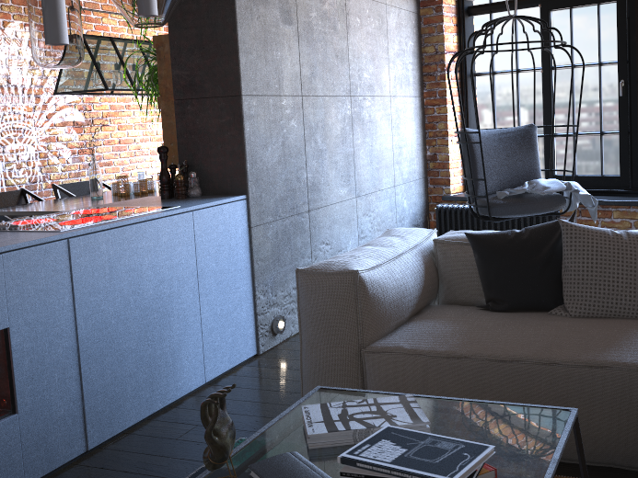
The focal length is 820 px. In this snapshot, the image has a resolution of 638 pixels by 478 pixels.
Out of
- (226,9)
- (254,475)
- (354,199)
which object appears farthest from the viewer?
(354,199)

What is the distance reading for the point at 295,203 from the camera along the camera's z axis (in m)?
4.62

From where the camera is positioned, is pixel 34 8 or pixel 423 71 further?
pixel 423 71

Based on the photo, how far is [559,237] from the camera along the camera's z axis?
321 cm

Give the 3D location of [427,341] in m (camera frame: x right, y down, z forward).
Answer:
(0.40, 0.37, 2.99)

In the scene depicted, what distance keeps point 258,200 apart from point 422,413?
2302mm

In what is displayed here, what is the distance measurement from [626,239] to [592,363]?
655mm

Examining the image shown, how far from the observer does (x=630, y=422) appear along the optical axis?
262 centimetres

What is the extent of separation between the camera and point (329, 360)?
3051 mm

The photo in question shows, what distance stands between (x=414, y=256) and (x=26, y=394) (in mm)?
1599

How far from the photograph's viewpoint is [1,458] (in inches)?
108

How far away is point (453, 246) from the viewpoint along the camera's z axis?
3562mm

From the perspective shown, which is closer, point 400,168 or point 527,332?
point 527,332

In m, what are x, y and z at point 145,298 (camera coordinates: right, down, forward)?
(-0.72, 0.24, 3.42)

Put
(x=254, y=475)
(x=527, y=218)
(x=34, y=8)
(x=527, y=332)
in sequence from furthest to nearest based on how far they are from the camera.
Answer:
(x=527, y=218) → (x=34, y=8) → (x=527, y=332) → (x=254, y=475)

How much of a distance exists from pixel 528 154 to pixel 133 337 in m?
2.67

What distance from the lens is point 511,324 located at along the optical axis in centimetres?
304

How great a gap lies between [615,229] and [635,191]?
0.33 metres

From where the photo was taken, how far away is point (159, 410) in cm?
354

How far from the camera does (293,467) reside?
1.84 m

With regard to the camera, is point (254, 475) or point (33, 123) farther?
point (33, 123)

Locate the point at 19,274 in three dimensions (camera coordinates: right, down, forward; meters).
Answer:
(-1.01, 0.12, 2.81)

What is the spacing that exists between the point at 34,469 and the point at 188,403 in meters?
0.85
